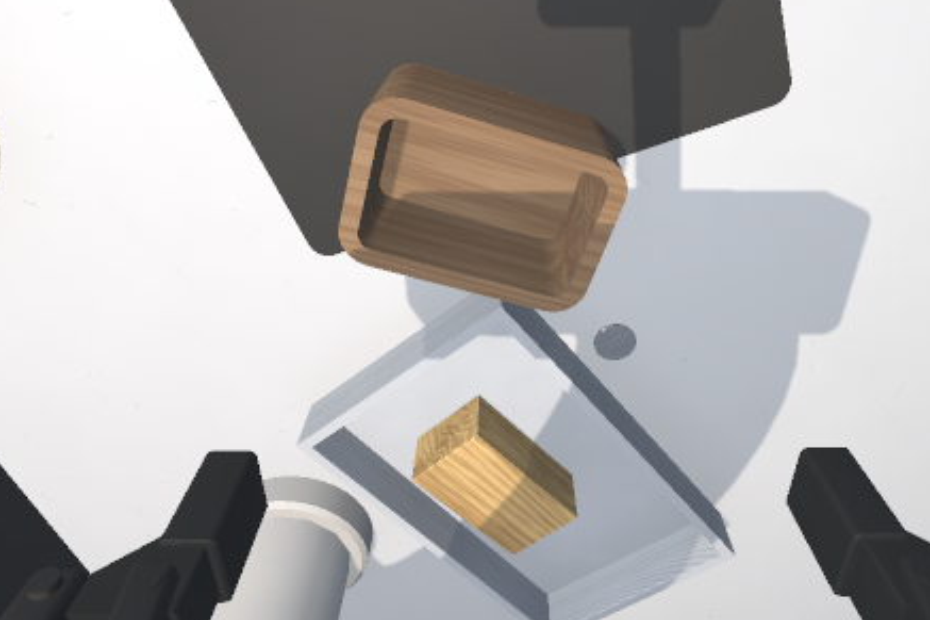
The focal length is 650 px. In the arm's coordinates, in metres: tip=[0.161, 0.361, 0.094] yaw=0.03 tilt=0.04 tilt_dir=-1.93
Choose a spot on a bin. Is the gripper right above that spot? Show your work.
Bin: at (479, 190)
Going straight down, the gripper lands at: (512, 161)
Gap right in the picture ≈ -0.014 m
Gap up in the picture ≈ -0.014 m
Picture right, in the arm's axes = (cos(yaw), sin(yaw)) = (cos(0.03), sin(0.03)) = (1.000, 0.030)
Picture up, in the arm's axes = (-sin(yaw), cos(yaw)) = (-0.030, 1.000)
Move = gap right · picture right + gap up · picture up = -0.014 · (1.000, 0.030) + (-0.014) · (-0.030, 1.000) = (-0.014, -0.014) m
New position = tip + move = (0.161, 0.361) + (-0.014, -0.014) = (0.147, 0.347) m
Length of the move = √((-0.014)² + (-0.014)²) = 0.01980 m
Lined up (within 0.02 m)? 0.01980 < 0.02, so yes
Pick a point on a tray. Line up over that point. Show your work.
Tray: at (611, 493)
Going straight down, the gripper lands at: (512, 161)
Gap right in the picture ≈ 0.064 m
Gap up in the picture ≈ -0.208 m
Picture right, in the arm's axes = (cos(yaw), sin(yaw)) = (cos(0.03), sin(0.03)) = (1.000, 0.030)
Picture up, in the arm's axes = (-sin(yaw), cos(yaw)) = (-0.030, 1.000)
Move = gap right · picture right + gap up · picture up = 0.064 · (1.000, 0.030) + (-0.208) · (-0.030, 1.000) = (0.070, -0.206) m
New position = tip + move = (0.161, 0.361) + (0.070, -0.206) = (0.231, 0.155) m
Length of the move = √(0.070² + (-0.206)²) = 0.218 m
Lined up already (within 0.02 m)? 0.218 ≥ 0.02, so no
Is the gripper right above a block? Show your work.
Block: at (494, 476)
Going straight down, the gripper lands at: (512, 161)
Gap right in the picture ≈ -0.007 m
Gap up in the picture ≈ -0.160 m
Picture right, in the arm's axes = (cos(yaw), sin(yaw)) = (cos(0.03), sin(0.03)) = (1.000, 0.030)
Picture up, in the arm's axes = (-sin(yaw), cos(yaw)) = (-0.030, 1.000)
Move = gap right · picture right + gap up · picture up = -0.007 · (1.000, 0.030) + (-0.160) · (-0.030, 1.000) = (-0.002, -0.160) m
New position = tip + move = (0.161, 0.361) + (-0.002, -0.160) = (0.159, 0.201) m
Length of the move = √((-0.002)² + (-0.160)²) = 0.160 m
Lined up (within 0.02 m)? 0.160 ≥ 0.02, so no
